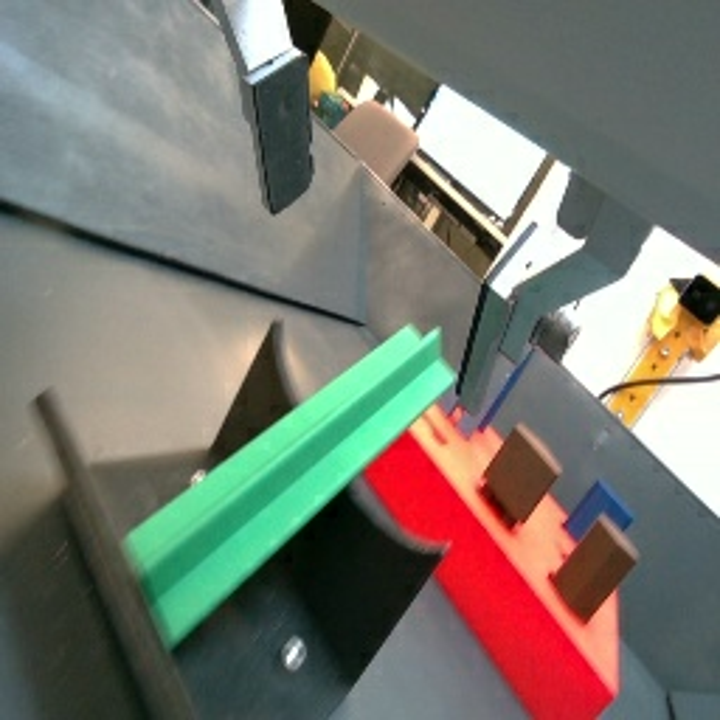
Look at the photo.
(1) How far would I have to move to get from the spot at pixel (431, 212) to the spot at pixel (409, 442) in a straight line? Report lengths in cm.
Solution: ~243.5 cm.
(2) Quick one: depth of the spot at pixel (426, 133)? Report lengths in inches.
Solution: ~111.1 in.
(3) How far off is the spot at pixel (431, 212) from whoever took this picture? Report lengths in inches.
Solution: ~103.4 in.
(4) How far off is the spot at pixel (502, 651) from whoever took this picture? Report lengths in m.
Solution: ~0.297 m.
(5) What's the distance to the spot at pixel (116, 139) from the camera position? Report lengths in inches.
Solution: ~13.3 in.
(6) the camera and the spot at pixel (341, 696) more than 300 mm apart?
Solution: No.
